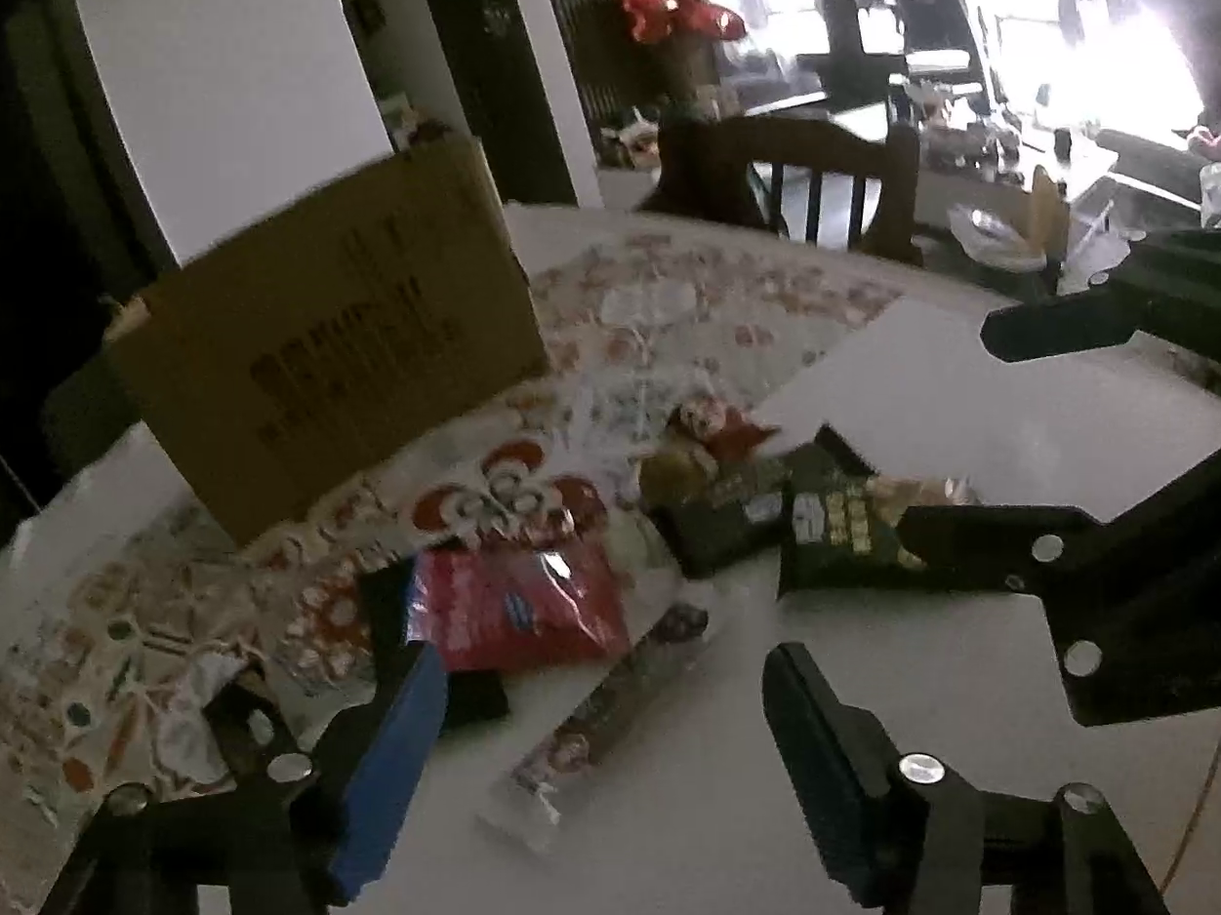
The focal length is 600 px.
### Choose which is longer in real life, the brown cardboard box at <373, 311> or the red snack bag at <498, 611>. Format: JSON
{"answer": "brown cardboard box"}

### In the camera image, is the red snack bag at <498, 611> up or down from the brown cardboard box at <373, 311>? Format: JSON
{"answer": "down"}

